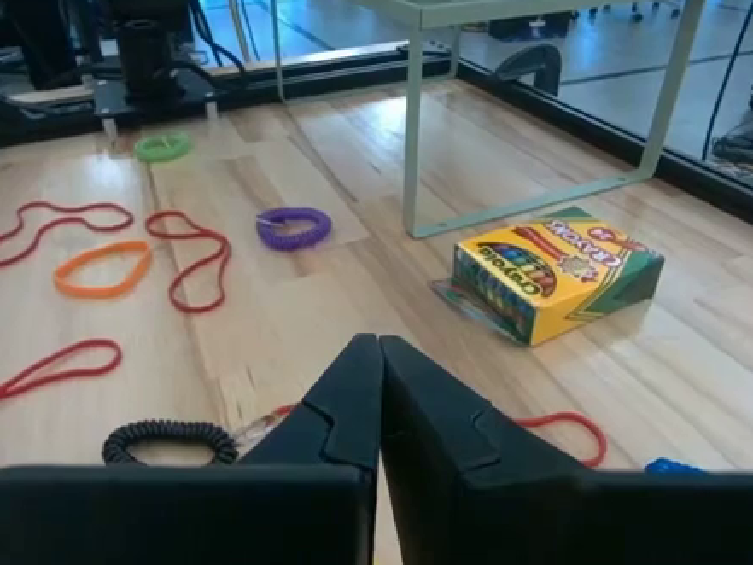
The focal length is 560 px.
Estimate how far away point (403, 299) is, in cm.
33.7
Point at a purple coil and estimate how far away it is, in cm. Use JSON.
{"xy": [272, 217], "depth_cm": 41.4}
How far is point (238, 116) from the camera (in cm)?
60.4
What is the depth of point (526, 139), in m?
0.53
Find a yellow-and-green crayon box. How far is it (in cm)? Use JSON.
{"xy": [555, 268], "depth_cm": 31.2}
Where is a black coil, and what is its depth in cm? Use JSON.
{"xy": [145, 431], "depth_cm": 25.5}
